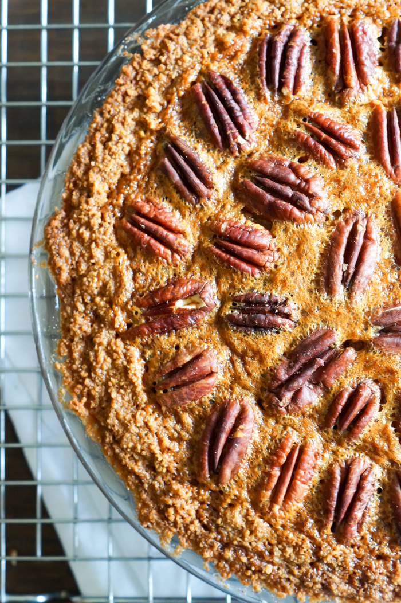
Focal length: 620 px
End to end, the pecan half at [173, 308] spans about 4 cm.
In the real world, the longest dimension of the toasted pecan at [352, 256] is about 3 cm.
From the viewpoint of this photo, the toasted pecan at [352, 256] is 22 cm away.
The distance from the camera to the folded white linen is 29 cm.
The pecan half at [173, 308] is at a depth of 23 cm.
